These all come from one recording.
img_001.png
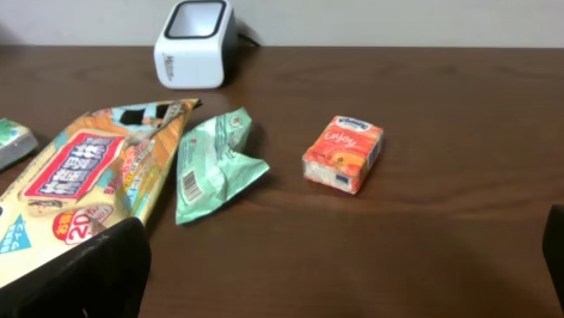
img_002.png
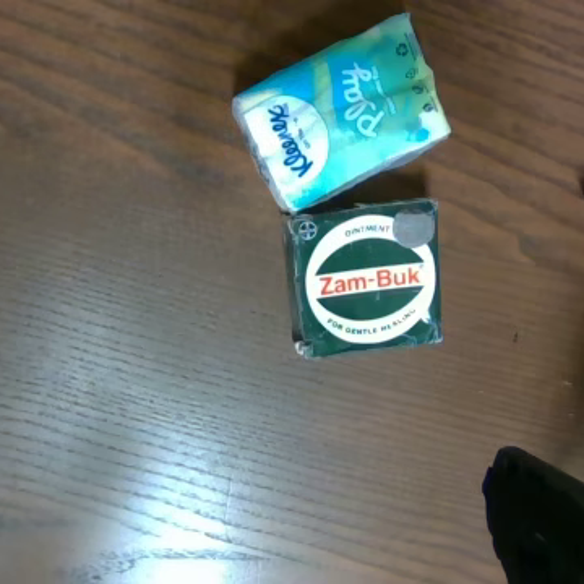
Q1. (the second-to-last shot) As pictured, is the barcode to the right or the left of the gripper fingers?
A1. left

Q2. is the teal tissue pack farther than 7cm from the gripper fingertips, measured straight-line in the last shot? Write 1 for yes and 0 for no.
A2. 1

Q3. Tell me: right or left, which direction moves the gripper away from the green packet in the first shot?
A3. right

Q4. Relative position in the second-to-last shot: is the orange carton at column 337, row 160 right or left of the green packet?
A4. right

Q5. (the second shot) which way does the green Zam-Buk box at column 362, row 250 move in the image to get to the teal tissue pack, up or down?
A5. up

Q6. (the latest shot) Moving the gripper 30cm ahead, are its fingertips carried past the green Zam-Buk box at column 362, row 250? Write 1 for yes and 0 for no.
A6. 1

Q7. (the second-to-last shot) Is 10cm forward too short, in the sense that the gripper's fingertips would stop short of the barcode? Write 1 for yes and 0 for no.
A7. 1

